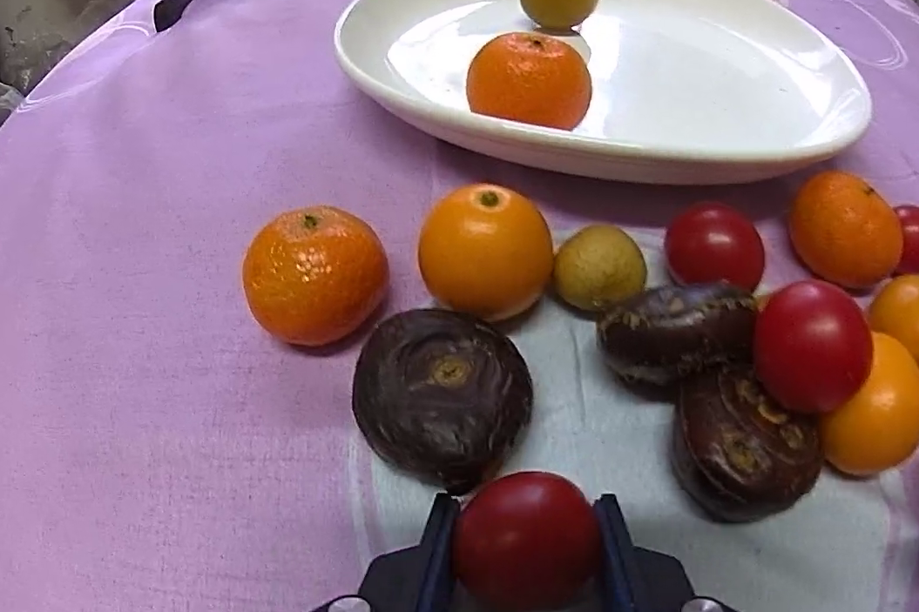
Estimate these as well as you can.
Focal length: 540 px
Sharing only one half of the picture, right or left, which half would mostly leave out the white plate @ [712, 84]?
left
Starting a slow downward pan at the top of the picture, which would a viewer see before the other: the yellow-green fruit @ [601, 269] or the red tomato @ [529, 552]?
the yellow-green fruit
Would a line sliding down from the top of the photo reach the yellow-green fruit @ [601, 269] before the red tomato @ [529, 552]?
yes
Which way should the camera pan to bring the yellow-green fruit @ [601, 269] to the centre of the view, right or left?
right
